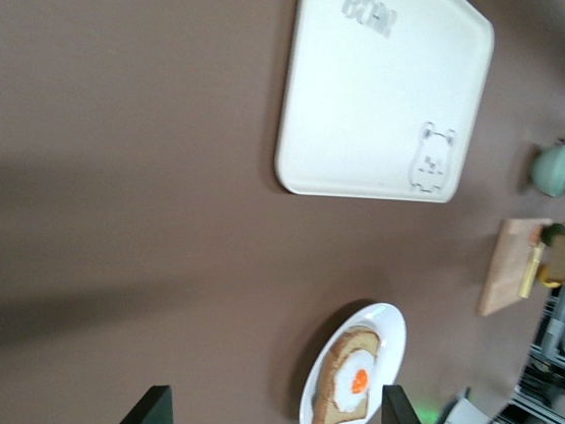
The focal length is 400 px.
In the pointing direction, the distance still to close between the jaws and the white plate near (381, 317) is 40.3 centimeters.
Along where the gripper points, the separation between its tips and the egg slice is 37.5 centimeters.
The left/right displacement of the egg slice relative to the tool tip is 8.2 centimeters to the right.
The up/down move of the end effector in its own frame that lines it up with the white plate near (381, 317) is 7.4 centimeters down.
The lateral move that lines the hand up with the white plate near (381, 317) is 12.5 centimeters to the right.
